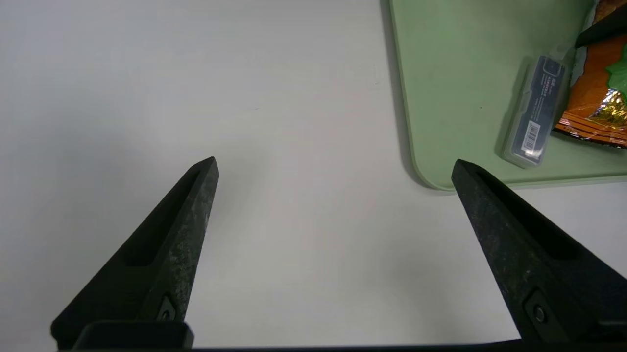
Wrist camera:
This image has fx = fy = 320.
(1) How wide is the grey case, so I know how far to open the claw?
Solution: 3.8 centimetres.
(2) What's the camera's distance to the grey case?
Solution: 31.9 centimetres.
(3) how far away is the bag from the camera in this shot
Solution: 30.4 centimetres.
